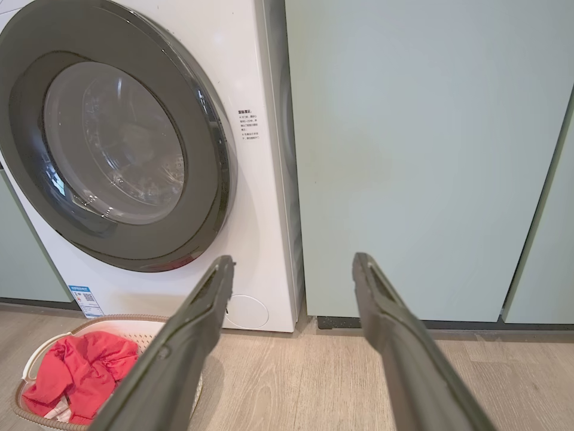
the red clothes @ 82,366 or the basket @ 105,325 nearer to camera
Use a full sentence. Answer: From the camera's viewpoint, the closer of the red clothes @ 82,366 and the basket @ 105,325 is the red clothes.
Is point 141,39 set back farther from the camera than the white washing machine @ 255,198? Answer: No
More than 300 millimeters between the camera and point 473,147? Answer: Yes
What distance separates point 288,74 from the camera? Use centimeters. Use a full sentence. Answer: In this image, the depth of point 288,74 is roughly 46.5 centimeters.
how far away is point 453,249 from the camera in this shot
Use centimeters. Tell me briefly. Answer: The range from the camera to point 453,249 is 55.4 centimeters.
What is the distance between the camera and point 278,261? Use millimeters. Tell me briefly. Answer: The z-distance from the camera to point 278,261 is 615 millimeters.
